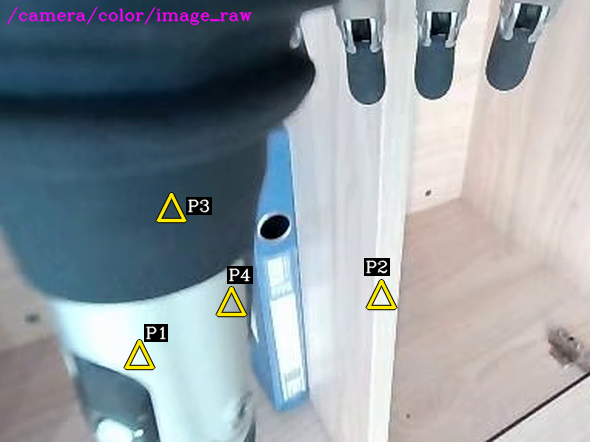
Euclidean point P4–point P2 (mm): 174
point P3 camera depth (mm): 66
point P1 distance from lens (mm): 77
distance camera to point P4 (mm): 81
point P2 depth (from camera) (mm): 245
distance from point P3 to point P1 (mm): 26
